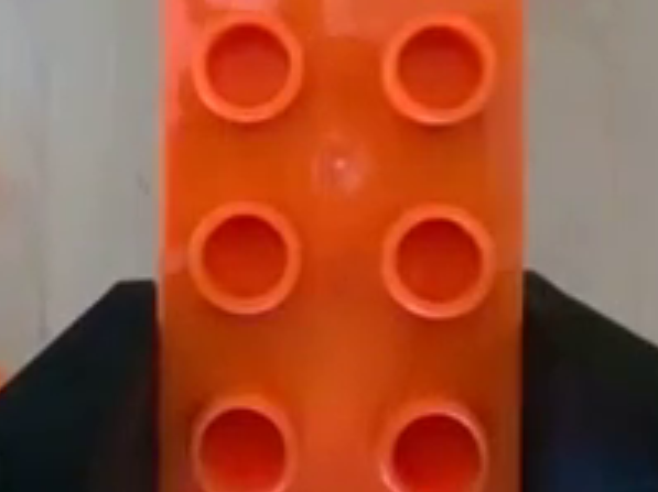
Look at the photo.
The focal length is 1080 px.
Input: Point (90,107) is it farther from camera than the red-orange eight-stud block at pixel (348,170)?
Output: yes
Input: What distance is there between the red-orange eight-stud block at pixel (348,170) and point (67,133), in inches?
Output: 15.6 in
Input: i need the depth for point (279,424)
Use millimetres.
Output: 92 mm
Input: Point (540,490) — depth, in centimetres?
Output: 9.2 cm
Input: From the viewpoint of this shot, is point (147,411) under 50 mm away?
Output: no
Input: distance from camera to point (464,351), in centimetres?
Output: 9.5 cm
